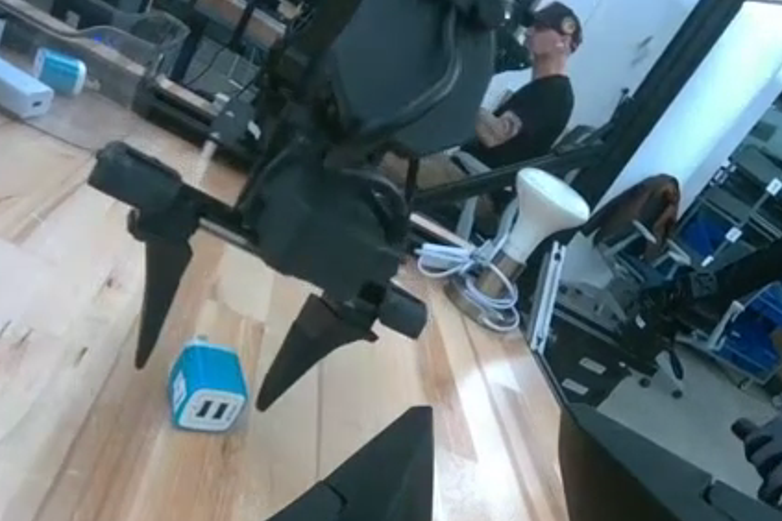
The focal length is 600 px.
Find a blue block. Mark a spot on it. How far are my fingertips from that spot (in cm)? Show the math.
Where the fingertips would meet: pixel (505, 431), depth ≈ 11.0 cm
Blue block: pixel (209, 388), depth ≈ 31.0 cm
Ahead = object depth - fingertip depth = 31.0 - 11.0 = 20.0 cm
Right of the fingertips ≈ -13.4 cm
Down from the fingertips ≈ 1.3 cm
Straight-line distance = √(ahead² + right² + down²) = √(20.0² + (-13.4)² + 1.3²) = 24.1 cm
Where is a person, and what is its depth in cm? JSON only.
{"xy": [529, 91], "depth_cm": 222.1}
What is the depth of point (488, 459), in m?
0.470
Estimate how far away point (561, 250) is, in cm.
75.0
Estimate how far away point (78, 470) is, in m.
0.264
